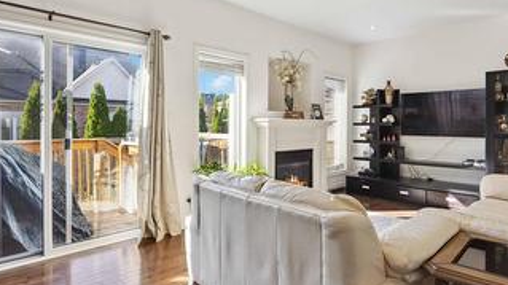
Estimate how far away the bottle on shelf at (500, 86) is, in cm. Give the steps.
Edge pixels: (498, 75), (500, 100)
Actual span ~ 33.2 cm
Span in pixels = sqrt((500 - 498)**2 + (100 - 75)**2) = 25 px
Focal length ~ 330 px
Distance from the camera = focal length * actual span / span in pixels = 330 * 33.2 / 25 = 438.2 cm
